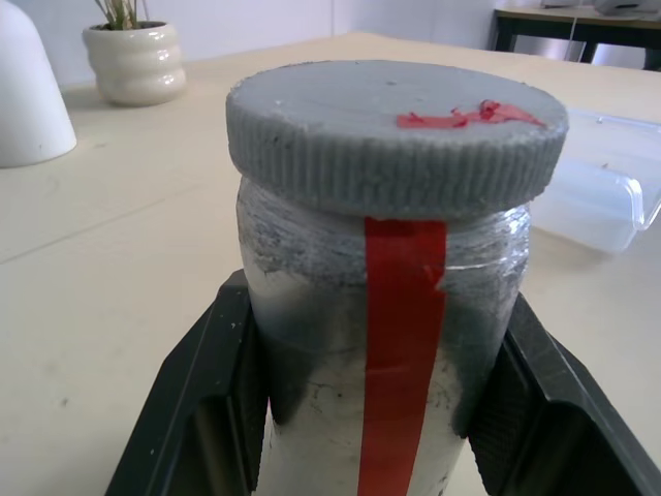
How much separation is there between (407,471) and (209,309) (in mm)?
45

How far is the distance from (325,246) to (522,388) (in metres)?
0.037

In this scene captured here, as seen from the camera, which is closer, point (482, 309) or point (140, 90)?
point (482, 309)

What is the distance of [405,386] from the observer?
60 millimetres

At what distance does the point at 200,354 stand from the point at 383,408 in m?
0.029

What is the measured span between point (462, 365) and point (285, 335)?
0.027m

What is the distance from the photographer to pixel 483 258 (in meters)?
0.055

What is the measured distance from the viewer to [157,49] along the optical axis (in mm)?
453

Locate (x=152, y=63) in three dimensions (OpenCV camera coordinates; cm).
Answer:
(-20.0, -21.3, 45.8)

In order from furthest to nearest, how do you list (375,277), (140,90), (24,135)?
1. (140,90)
2. (24,135)
3. (375,277)

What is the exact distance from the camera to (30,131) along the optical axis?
1.115 feet

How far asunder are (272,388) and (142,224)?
234 mm

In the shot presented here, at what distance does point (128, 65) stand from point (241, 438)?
502 mm

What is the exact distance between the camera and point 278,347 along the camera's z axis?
0.064m

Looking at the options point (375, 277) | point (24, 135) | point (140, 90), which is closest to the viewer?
point (375, 277)

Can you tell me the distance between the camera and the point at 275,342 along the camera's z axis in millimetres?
65

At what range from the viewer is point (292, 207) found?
55 millimetres

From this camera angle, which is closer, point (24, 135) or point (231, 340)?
point (231, 340)

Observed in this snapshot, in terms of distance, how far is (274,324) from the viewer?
0.205 ft

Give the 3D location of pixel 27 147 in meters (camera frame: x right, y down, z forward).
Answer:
(-0.259, -0.089, 0.346)

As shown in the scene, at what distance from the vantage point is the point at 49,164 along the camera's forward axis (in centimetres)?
36.0

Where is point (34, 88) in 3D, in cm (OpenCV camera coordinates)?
(-23.9, -13.2, 32.7)

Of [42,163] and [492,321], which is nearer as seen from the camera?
[492,321]
